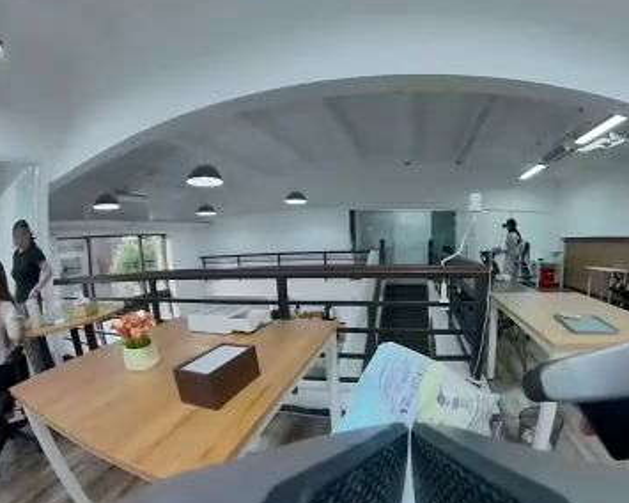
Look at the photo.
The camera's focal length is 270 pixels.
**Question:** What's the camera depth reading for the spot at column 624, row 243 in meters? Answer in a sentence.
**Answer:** The camera is 2.65 meters from the spot at column 624, row 243.

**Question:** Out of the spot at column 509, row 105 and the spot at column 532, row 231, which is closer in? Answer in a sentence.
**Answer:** It's the spot at column 509, row 105.

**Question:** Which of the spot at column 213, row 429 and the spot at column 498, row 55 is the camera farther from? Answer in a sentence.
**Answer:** It's the spot at column 498, row 55.

